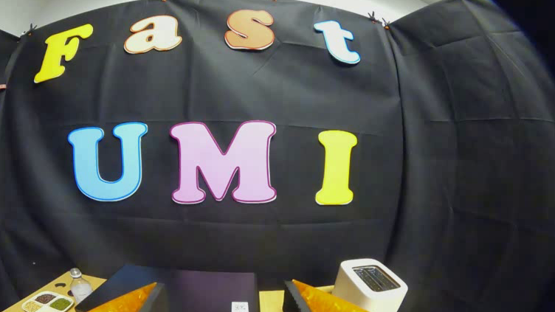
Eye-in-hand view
> How far is the surface at <182, 226> located from the surface at <239, 243> in inches?
8 in.
> What distance is the surface at <239, 243> from the camera at in inches?
30 in.
> The surface at <361, 90> or the surface at <238, 250>: which one is nearer the camera?
The surface at <238, 250>.
> depth of the surface at <388, 247>
[inches]
37 in.
> Depth difference? the surface at <285, 90> vs. the surface at <146, 86>. [inches]
5 in.
> the depth at the surface at <182, 226> in inches?
29 in.
